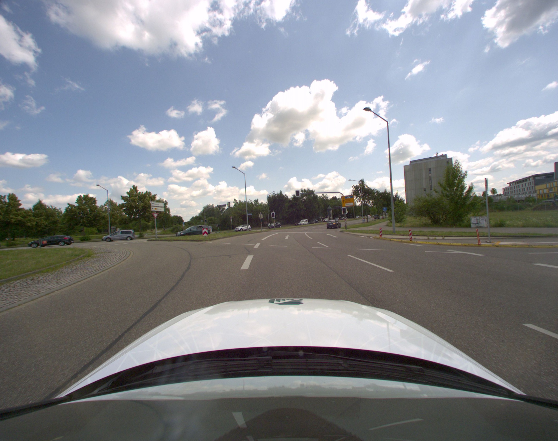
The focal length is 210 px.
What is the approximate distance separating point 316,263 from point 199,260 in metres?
5.08

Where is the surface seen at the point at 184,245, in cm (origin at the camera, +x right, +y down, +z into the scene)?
(-777, 206, 1654)

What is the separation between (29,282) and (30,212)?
51.8 metres

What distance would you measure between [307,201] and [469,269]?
72182mm

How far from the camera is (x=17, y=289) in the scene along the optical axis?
526 cm

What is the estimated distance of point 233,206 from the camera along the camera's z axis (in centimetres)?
6002

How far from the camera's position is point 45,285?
5.62 meters

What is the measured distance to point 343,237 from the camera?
16.4 m

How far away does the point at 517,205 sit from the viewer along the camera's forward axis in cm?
6471

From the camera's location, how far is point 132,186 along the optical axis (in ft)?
138

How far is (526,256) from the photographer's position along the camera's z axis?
263 inches

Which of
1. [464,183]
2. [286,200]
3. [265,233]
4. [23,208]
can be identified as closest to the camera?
[464,183]

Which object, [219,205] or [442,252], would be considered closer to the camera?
[442,252]

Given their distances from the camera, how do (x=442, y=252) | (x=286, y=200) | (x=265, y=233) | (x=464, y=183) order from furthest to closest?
(x=286, y=200)
(x=265, y=233)
(x=464, y=183)
(x=442, y=252)

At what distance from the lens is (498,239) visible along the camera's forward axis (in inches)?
432

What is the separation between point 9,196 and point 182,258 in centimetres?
5224

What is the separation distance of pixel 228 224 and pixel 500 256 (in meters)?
54.3

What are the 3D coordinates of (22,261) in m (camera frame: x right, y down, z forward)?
(-11.81, 1.91, 9.46)

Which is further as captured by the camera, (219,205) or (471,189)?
(219,205)

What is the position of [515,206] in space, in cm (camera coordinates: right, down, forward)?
(7192, -380, 6471)

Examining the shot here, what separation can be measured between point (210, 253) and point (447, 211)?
81.3ft

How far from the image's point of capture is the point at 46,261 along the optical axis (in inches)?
353

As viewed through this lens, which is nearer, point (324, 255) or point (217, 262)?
point (217, 262)
